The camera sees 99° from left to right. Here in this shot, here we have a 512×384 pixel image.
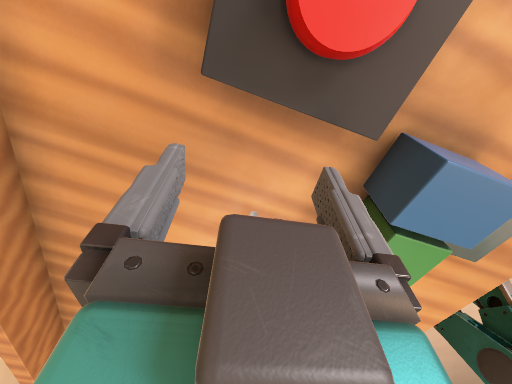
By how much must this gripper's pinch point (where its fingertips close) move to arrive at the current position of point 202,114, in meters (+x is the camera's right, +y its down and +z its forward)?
(-0.050, -0.061, 0.055)

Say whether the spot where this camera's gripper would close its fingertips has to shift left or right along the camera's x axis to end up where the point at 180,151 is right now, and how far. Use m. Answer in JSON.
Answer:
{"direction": "left", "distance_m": 0.045}

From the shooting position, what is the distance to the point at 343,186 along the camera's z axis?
137 mm

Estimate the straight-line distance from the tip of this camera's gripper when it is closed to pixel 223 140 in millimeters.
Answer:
85

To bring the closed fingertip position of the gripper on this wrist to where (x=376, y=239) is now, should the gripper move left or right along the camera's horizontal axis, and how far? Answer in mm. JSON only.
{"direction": "right", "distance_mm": 58}

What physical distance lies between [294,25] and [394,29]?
0.170 ft

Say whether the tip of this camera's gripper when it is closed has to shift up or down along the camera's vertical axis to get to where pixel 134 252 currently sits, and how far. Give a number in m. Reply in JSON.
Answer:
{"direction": "down", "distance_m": 0.032}

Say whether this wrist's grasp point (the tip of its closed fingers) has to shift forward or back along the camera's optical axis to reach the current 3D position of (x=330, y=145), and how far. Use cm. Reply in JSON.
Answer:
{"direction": "forward", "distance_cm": 6.7}

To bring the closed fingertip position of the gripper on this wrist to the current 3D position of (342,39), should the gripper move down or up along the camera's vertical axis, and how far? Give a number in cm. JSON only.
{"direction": "up", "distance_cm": 6.8}

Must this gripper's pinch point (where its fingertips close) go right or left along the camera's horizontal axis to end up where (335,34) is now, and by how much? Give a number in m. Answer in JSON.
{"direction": "right", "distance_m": 0.044}

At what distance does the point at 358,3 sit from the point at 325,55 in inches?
1.01

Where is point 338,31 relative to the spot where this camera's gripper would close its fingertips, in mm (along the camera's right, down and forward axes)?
(45, -71, -42)

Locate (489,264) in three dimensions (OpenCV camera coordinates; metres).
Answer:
(0.330, 0.102, 0.312)

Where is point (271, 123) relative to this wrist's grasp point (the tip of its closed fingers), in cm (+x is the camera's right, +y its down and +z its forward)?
(1.7, -5.3, 5.7)

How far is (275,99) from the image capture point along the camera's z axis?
0.156 meters

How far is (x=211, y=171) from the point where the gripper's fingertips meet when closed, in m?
0.101

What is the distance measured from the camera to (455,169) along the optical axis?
0.163 metres

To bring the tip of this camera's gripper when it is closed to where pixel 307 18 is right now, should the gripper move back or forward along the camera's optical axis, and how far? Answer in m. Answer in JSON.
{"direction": "back", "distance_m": 0.044}

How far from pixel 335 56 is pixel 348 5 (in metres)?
0.023

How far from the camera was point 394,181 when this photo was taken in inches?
8.01
